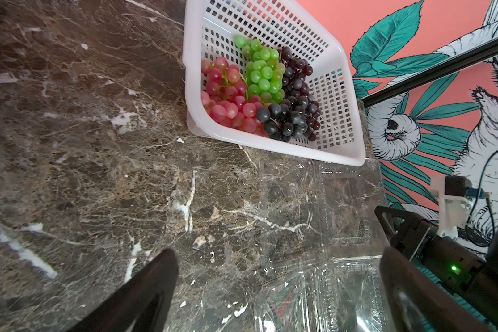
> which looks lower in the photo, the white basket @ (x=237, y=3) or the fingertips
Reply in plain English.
The fingertips are lower in the photo.
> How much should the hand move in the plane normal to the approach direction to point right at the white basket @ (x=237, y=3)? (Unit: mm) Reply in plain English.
Go 65 mm left and 124 mm up.
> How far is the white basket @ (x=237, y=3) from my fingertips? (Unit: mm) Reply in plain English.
374 mm from the fingertips.
